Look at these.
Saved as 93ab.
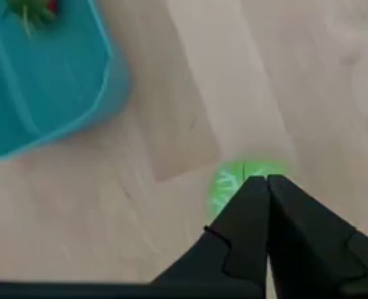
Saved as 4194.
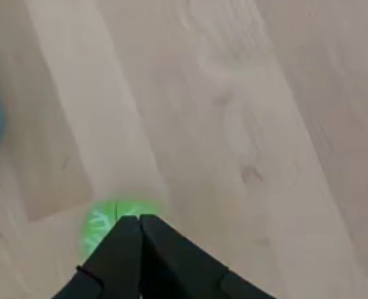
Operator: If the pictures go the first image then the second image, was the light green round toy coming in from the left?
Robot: No.
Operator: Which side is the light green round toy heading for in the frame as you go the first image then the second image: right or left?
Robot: Left.
